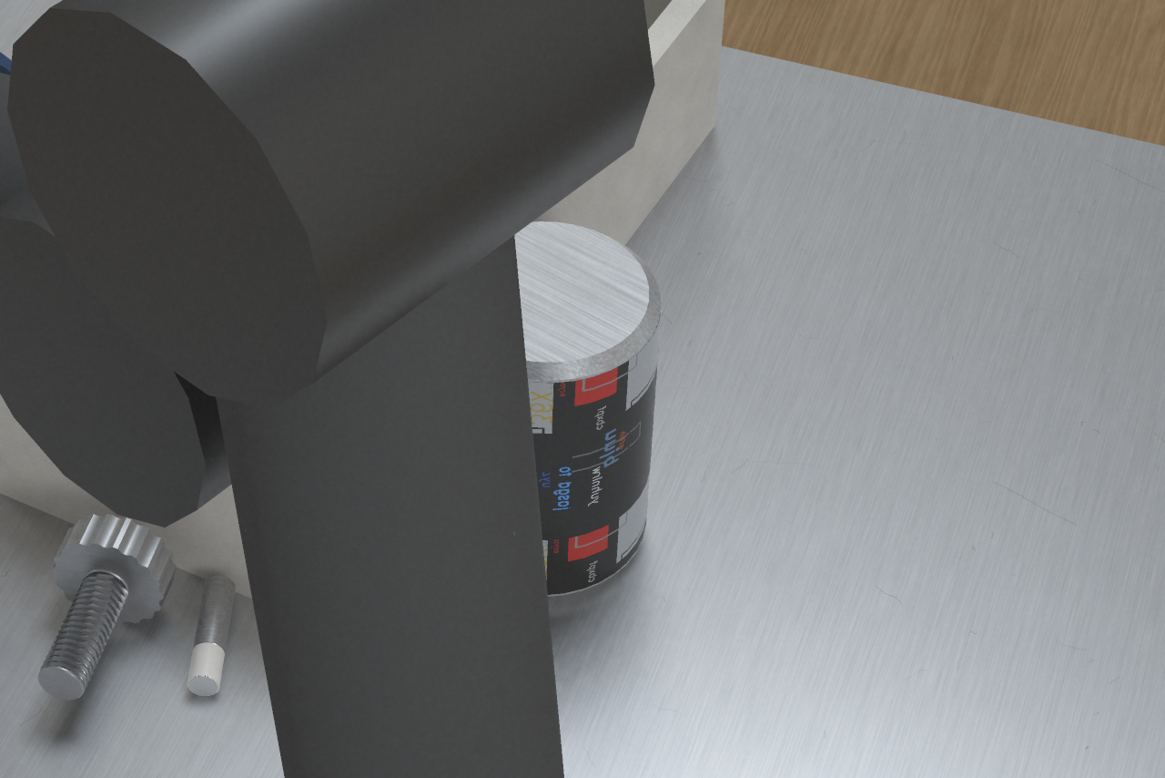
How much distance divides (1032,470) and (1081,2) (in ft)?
4.856

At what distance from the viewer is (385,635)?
50.9cm

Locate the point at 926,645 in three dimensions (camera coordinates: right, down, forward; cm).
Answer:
(11.5, 8.6, 100.7)

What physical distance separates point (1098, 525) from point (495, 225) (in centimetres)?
62.2

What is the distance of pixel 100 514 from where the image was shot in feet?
3.351

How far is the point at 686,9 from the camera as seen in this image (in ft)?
3.692

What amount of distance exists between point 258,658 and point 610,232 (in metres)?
0.228

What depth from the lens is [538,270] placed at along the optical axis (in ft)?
3.179

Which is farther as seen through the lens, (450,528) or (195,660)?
(195,660)

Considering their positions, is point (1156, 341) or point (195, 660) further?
point (1156, 341)

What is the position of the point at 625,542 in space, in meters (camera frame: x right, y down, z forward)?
(0.015, 0.052, 1.013)

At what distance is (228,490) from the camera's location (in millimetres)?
978

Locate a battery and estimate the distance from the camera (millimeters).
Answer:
(211, 636), 985 millimeters

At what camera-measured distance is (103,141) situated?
0.450 meters

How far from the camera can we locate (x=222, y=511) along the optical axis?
987mm

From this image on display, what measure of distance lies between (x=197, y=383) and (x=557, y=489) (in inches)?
20.01

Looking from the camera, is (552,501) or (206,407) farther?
(552,501)

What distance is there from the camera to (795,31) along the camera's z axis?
8.013ft
